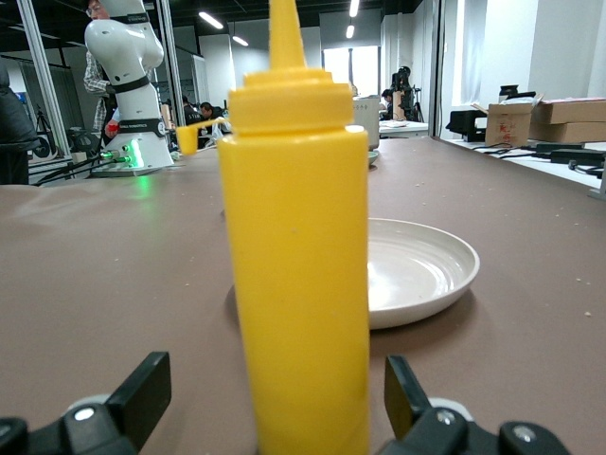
Q: Which is the closer of the two, the point at <258, 91> or the point at <461, 373>?
A: point at <258, 91>
Q: Please identify which of the point at <277, 366> and the point at <521, 295> is nearest the camera.
A: point at <277, 366>
Q: How far away does the point at <334, 130> sit from the point where this was shot in mm? Number only.
A: 98
Q: nearer the camera? the point at <44, 272> or the point at <278, 194>
A: point at <278, 194>
Q: How much distance lies between the point at <334, 130> and the point at <278, 194>, point to point in mm? Number only.
A: 23
